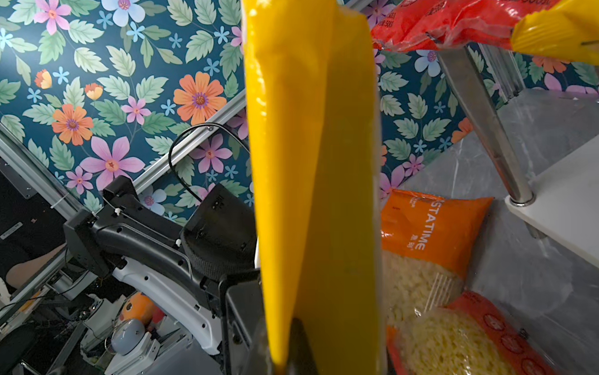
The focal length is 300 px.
Looking at this photo, is pixel (68, 87) or pixel (91, 334) farther from where the picture was taken?
Answer: Pixel (91, 334)
What is the depth value of pixel (459, 30)?
Answer: 0.196 metres
Camera-to-pixel (99, 181) range?
Answer: 0.690 metres
Which one is less deep in the scene, pixel (185, 274) or pixel (548, 137)?
Answer: Pixel (185, 274)
Please determine how far apart pixel (59, 208) and pixel (548, 137) are.
Answer: 1.026 metres
